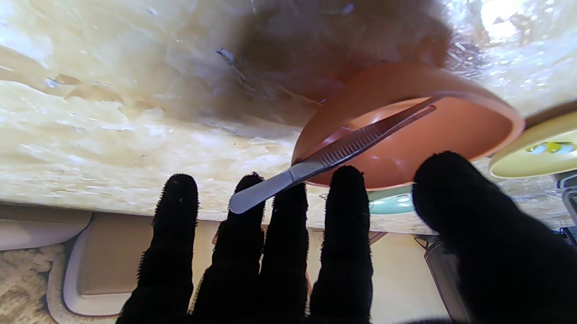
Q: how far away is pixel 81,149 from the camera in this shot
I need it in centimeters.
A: 18.2
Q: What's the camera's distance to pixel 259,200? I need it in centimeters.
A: 11.7
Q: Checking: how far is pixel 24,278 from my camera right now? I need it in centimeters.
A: 26.7
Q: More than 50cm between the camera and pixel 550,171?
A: No
